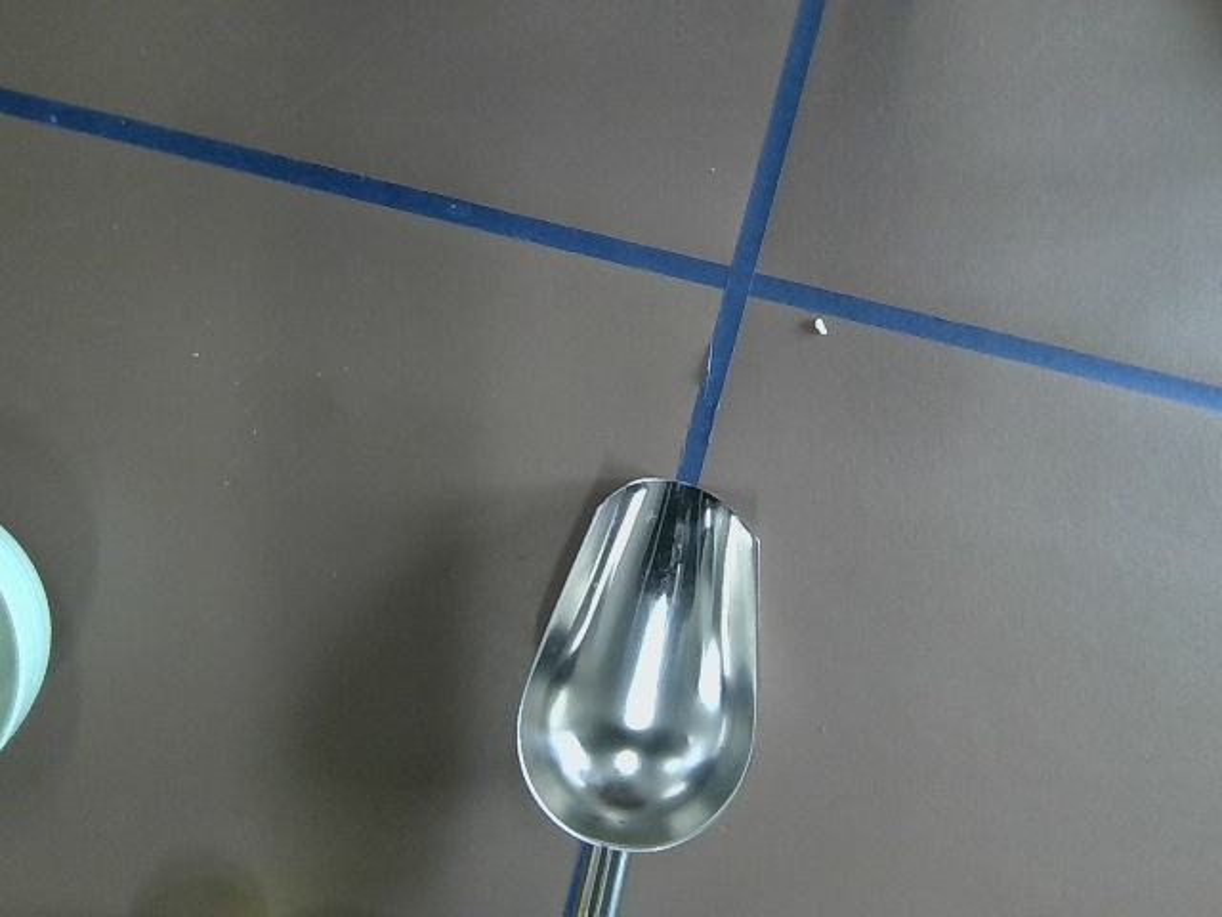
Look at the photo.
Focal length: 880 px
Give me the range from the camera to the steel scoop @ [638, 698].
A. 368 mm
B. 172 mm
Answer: A.
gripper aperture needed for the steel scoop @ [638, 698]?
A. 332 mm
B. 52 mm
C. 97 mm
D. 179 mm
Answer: C.
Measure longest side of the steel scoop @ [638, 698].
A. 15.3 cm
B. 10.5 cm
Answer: A.
